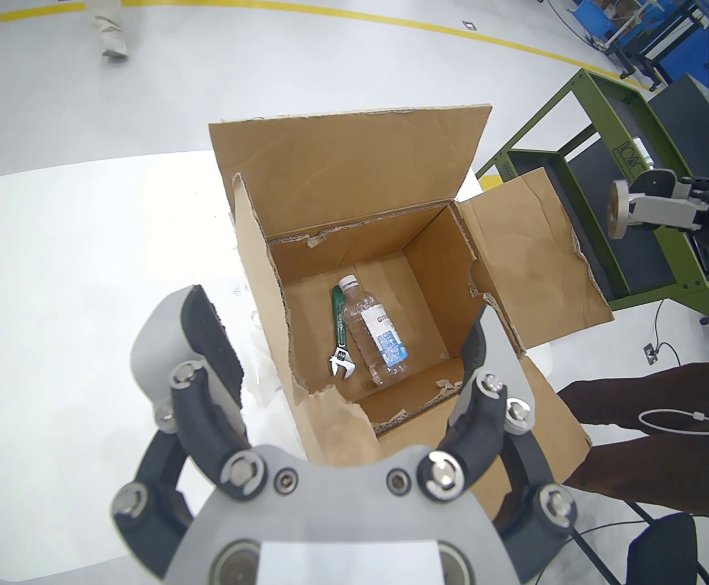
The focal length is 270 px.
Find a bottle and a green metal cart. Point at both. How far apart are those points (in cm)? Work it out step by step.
Bottle: at (376, 338), depth ~ 39.7 cm
Green metal cart: at (609, 139), depth ~ 64.4 cm
Difference across the image ~ 81.9 cm
Depth difference = 64.4 - 39.7 = 24.7 cm
Distance = sqrt(difference across the image**2 + depth difference**2) = sqrt(81.9**2 + 24.7**2) = 85.5 cm
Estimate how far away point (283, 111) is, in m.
1.310
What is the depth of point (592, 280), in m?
0.350
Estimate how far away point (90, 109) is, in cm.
103.8
